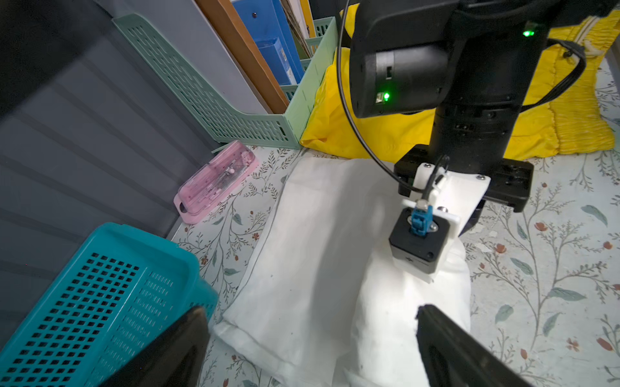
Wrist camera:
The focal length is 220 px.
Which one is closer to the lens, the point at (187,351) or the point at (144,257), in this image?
point at (187,351)
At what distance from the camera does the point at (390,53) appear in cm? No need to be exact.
13
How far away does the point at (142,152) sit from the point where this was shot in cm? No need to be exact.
42
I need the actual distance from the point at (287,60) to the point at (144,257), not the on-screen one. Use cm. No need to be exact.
44
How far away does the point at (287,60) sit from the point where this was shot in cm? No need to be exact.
42
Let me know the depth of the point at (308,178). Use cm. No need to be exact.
42
